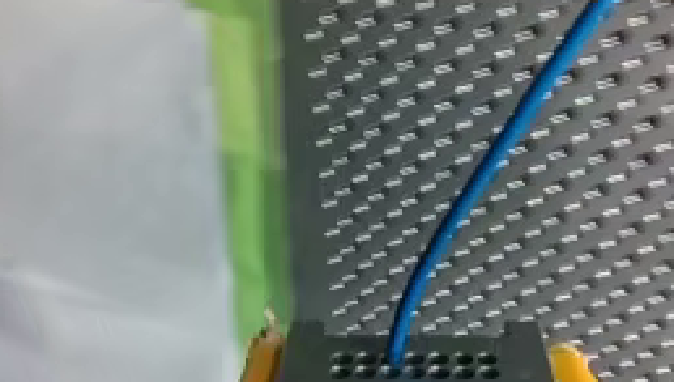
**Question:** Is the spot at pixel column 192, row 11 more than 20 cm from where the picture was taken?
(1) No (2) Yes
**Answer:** (2)

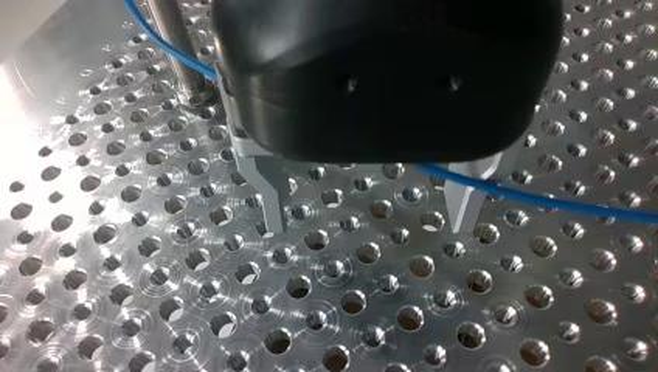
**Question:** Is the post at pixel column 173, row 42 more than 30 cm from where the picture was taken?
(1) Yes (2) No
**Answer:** (2)

